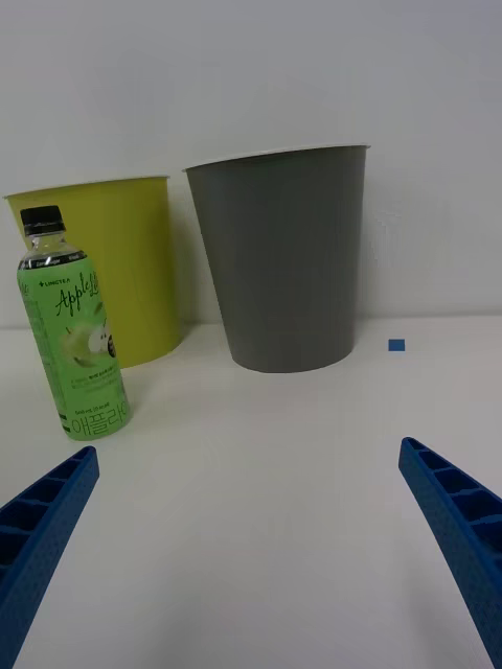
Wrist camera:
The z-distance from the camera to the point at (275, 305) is 434 millimetres.
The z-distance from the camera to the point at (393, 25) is 470 millimetres.
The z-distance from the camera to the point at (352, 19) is 476 millimetres.
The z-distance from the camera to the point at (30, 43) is 563 millimetres.
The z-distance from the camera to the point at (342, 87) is 503 millimetres.
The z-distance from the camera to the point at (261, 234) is 403 millimetres.
